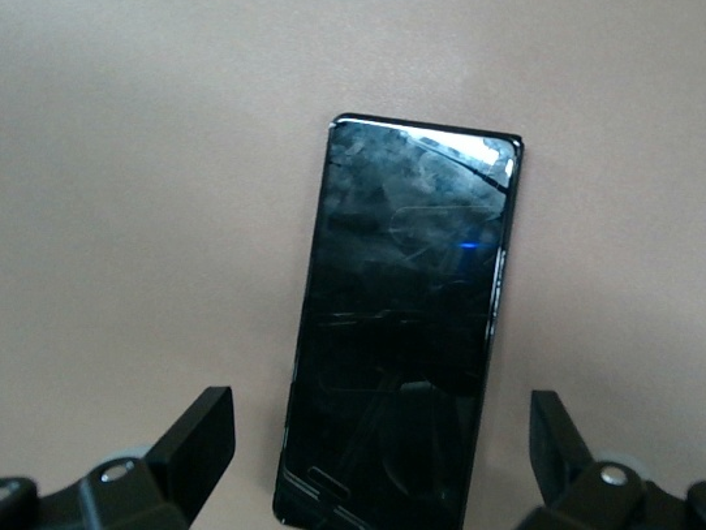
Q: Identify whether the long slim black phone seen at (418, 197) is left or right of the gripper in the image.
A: right
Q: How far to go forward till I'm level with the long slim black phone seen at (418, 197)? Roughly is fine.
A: 3 cm
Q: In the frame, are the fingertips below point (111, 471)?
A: no
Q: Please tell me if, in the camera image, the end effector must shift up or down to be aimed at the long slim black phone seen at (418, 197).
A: up
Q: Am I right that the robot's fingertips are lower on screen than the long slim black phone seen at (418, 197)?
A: yes
